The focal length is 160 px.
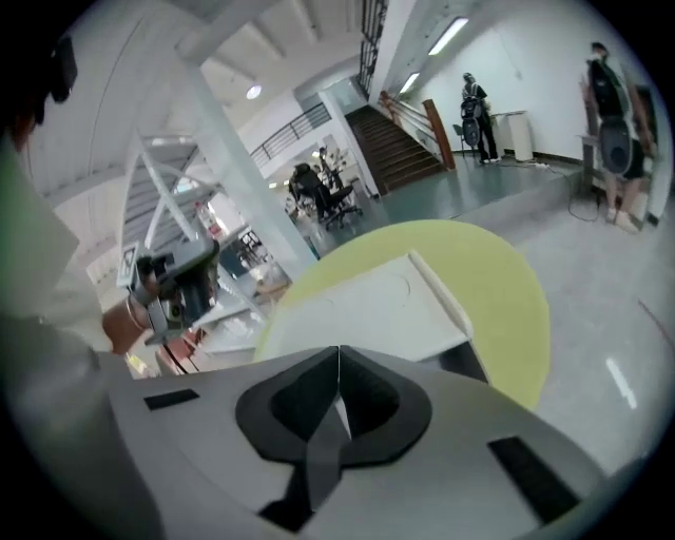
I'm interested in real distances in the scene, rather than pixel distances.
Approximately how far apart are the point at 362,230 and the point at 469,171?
199.6 centimetres

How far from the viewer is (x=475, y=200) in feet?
3.924

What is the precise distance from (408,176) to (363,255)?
291.5cm

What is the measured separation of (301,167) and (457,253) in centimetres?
262.8

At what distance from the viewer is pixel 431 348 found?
0.374 ft

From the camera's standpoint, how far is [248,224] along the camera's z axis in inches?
45.18

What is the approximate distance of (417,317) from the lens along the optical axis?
14.3 cm

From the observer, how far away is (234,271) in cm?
179.7

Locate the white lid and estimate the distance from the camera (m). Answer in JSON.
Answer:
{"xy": [370, 306], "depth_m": 0.184}

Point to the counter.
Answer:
(497,274)

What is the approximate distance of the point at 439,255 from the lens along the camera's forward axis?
1.001ft

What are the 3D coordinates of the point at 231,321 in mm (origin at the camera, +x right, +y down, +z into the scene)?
(-1641, 792, 2087)

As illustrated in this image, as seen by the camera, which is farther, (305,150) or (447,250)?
(305,150)

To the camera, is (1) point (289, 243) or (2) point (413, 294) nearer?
(2) point (413, 294)

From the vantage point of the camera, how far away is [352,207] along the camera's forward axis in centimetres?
245.2

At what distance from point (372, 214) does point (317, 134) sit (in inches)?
217.08

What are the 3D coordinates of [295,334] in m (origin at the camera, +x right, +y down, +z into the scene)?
(-0.060, 0.090, 0.206)

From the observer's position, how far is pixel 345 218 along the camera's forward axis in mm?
2641

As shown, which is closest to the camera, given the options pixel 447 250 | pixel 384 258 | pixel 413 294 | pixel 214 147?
pixel 413 294
